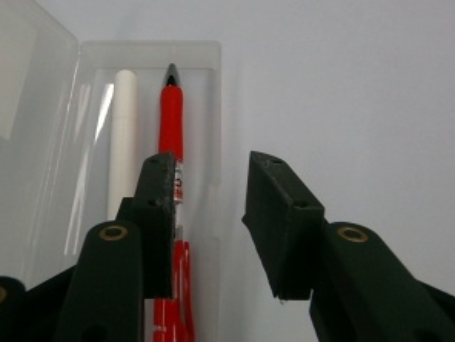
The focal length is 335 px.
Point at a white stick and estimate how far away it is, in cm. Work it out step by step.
Pixel: (123, 137)
Endpoints: (111, 143), (136, 144)
Size in the image = sqrt((136 - 111)**2 + (144 - 143)**2) = 25 px
Actual size ~ 1.2 cm
Depth = focal length * actual size / size in the image = 335 * 1.2 / 25 = 16.1 cm
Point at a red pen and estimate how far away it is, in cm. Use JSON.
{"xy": [169, 127], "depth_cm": 16.0}
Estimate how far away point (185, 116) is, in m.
0.174
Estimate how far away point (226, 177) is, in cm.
16.0
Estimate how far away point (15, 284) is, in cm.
6.0
